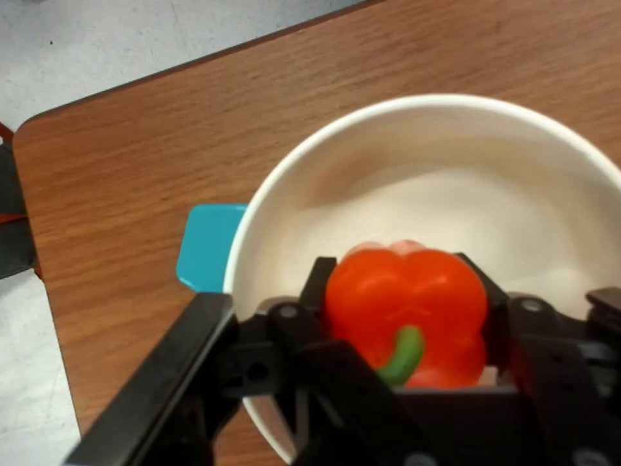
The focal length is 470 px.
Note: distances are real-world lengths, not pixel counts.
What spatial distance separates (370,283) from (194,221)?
0.211ft

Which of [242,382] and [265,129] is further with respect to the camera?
[265,129]

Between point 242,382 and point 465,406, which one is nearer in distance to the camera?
point 465,406

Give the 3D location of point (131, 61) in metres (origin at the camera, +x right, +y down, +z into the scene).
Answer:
(-0.377, -0.363, 1.002)

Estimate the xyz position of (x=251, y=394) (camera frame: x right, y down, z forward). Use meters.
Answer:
(-0.014, 0.040, 0.117)

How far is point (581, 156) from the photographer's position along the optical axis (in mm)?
128

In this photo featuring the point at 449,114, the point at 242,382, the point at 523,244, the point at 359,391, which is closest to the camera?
the point at 359,391

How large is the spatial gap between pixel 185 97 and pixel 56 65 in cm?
100.8

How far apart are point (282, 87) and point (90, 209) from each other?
107mm

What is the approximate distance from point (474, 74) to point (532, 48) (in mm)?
23

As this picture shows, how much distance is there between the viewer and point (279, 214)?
170 millimetres

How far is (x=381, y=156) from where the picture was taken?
17.9 centimetres

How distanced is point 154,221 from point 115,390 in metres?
0.083

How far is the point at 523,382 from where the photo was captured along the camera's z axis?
0.328 ft

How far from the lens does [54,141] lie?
0.745ft

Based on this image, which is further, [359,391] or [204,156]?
[204,156]

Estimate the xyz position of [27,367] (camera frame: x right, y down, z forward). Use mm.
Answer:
(-631, 299, 1057)

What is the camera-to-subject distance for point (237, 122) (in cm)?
20.9

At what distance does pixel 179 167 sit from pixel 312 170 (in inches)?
3.08

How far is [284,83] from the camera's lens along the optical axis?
0.672 ft

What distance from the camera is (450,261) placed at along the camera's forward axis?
134 mm

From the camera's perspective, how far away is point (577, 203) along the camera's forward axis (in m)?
0.148

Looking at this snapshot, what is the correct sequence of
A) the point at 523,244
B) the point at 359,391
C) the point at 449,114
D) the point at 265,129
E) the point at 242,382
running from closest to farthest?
the point at 359,391 → the point at 242,382 → the point at 449,114 → the point at 523,244 → the point at 265,129
